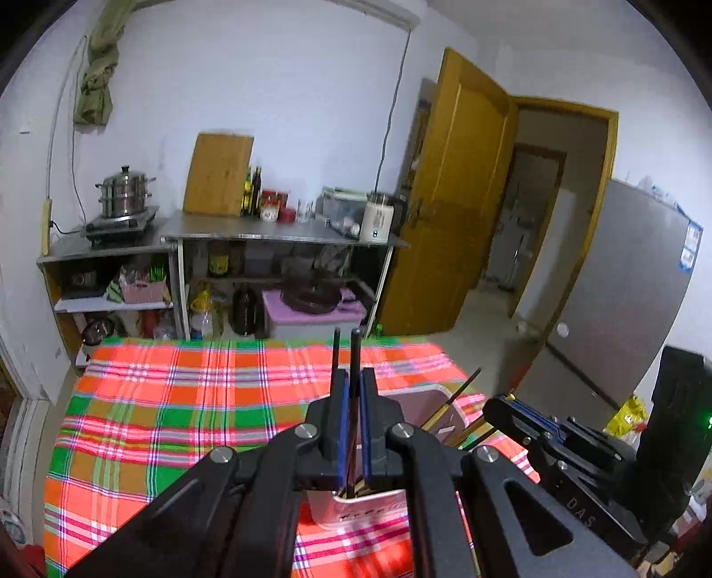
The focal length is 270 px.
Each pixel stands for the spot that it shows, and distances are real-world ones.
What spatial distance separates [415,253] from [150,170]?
157.8cm

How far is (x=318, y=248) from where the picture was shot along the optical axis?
5.057 ft

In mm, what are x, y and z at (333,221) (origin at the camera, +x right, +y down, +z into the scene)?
(-98, -459, 1439)

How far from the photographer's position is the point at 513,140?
145.4cm

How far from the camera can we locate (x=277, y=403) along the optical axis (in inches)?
14.99

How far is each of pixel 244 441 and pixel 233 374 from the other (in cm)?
14.4

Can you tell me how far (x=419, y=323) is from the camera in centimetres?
191.5

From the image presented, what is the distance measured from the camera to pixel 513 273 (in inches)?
139.65

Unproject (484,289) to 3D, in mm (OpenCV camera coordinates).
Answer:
(1782, -215, 3371)

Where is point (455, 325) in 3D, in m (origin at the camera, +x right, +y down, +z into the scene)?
(0.915, 0.172, 2.291)

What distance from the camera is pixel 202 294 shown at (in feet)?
4.45

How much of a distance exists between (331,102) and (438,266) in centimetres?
121.9

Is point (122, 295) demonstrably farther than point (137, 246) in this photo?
Yes

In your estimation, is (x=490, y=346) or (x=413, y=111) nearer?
(x=413, y=111)

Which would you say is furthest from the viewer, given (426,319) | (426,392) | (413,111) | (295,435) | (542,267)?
(542,267)

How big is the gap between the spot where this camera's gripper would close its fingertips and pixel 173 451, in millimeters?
295

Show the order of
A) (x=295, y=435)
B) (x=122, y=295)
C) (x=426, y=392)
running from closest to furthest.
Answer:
(x=295, y=435) < (x=426, y=392) < (x=122, y=295)

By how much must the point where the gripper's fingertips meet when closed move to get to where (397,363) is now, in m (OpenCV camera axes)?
(0.093, 0.081, 0.412)

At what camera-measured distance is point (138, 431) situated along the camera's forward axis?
0.26m

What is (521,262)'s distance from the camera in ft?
11.19

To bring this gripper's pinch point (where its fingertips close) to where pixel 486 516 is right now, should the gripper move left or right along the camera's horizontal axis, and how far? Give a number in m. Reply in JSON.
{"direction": "right", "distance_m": 0.034}

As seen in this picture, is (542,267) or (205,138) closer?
(205,138)

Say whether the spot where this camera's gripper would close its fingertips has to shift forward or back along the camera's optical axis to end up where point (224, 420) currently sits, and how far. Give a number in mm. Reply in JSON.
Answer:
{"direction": "forward", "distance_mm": 197}

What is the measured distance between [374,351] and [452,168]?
131.5 cm

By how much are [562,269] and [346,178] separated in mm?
2259

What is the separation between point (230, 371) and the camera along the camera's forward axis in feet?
1.39
